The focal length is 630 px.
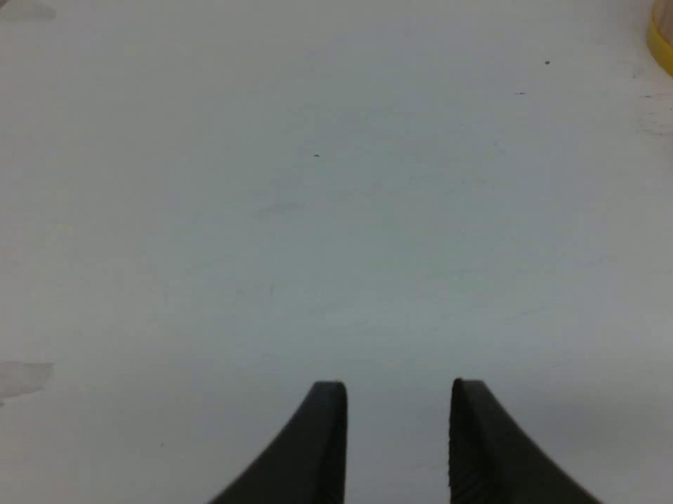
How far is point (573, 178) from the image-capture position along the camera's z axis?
34.9 cm

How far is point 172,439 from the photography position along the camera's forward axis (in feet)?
0.795

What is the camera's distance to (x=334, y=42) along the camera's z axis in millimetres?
483

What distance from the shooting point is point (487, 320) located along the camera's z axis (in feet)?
0.908

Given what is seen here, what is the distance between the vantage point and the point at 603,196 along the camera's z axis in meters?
0.336

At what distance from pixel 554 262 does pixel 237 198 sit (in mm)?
170

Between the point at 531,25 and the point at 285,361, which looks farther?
the point at 531,25

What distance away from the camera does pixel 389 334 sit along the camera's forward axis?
274mm

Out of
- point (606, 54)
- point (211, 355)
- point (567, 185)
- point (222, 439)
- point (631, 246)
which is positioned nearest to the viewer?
point (222, 439)

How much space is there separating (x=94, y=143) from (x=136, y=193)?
0.202ft

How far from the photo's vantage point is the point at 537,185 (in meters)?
0.346

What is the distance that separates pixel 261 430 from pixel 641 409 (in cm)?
14.7

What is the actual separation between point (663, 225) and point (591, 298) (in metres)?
0.071

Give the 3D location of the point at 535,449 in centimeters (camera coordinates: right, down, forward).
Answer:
(2.8, 2.7, 8.6)

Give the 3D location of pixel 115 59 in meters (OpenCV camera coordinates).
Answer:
(-0.159, -0.139, 0.472)

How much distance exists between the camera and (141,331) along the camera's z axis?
0.283m

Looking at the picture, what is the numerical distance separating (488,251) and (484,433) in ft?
0.740

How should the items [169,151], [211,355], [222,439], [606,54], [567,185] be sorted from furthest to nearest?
[606,54], [169,151], [567,185], [211,355], [222,439]

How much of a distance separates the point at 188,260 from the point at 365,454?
13.6 centimetres

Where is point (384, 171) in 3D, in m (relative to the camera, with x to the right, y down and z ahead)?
(0.028, -0.046, 0.362)

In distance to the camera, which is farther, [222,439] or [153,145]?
[153,145]

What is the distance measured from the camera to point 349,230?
326mm

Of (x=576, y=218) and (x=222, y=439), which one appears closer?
(x=222, y=439)
